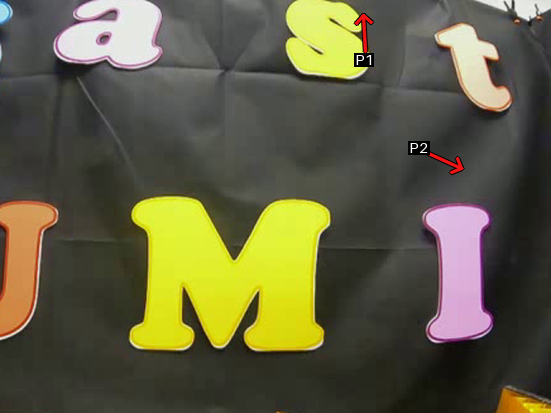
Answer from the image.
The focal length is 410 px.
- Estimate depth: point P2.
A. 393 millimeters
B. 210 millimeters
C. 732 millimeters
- C.
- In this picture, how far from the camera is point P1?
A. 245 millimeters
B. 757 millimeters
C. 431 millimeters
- B.
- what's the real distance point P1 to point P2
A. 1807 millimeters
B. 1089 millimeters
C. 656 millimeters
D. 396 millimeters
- D.
